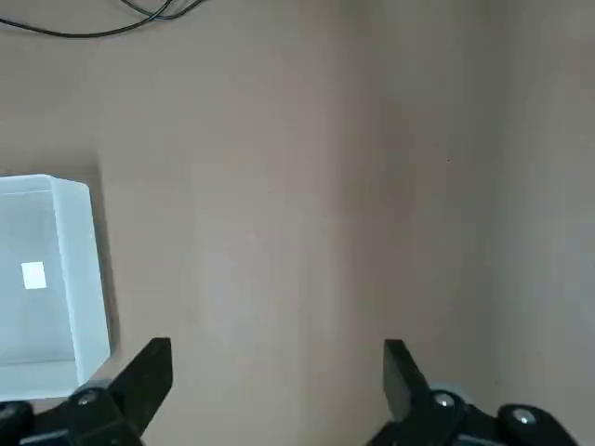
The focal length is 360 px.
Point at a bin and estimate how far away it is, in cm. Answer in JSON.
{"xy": [41, 268], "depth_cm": 61.1}
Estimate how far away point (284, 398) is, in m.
0.626
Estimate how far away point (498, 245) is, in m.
0.604
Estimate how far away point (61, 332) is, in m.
0.619
